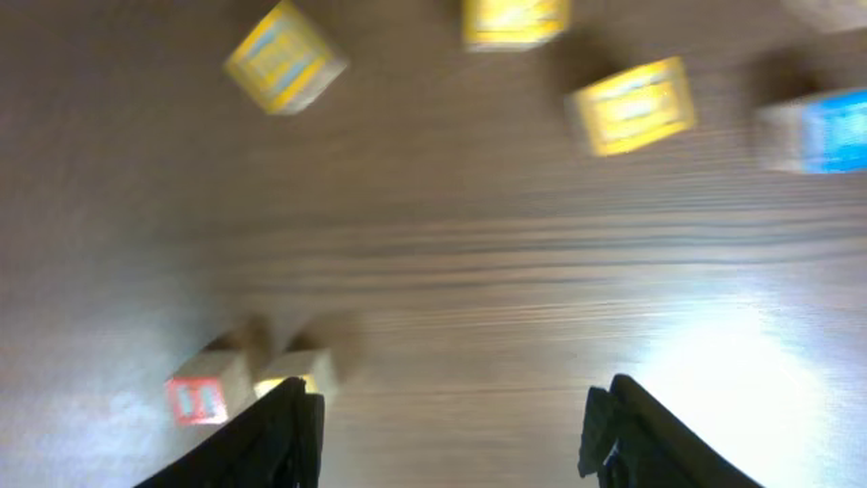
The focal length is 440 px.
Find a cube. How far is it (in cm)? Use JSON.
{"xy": [209, 387], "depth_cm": 24.8}
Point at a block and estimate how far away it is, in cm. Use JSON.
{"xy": [633, 109], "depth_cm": 18.8}
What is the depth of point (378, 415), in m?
0.276
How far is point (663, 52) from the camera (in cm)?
20.9
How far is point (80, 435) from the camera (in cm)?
30.0
